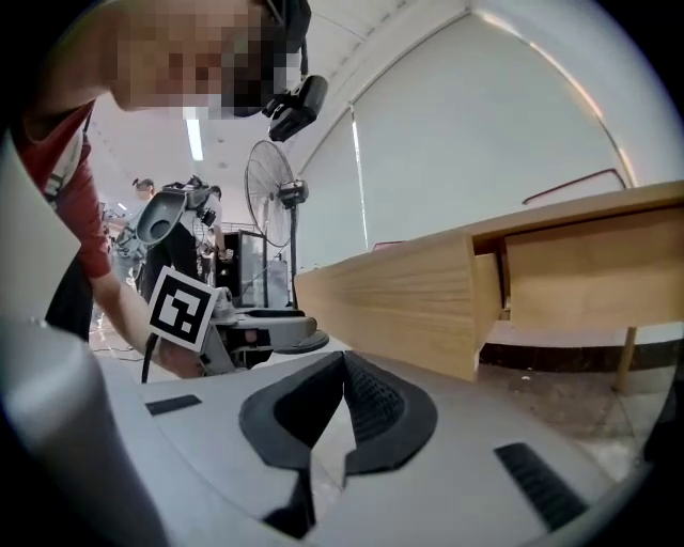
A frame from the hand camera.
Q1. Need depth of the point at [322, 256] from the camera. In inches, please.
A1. 82.2 in

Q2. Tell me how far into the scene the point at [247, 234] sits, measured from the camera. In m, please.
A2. 1.806 m

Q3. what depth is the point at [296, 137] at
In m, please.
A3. 2.202 m

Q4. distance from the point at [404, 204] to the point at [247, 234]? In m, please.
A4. 1.767 m

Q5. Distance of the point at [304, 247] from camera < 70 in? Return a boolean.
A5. false

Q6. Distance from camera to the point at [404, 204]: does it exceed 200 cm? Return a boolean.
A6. false

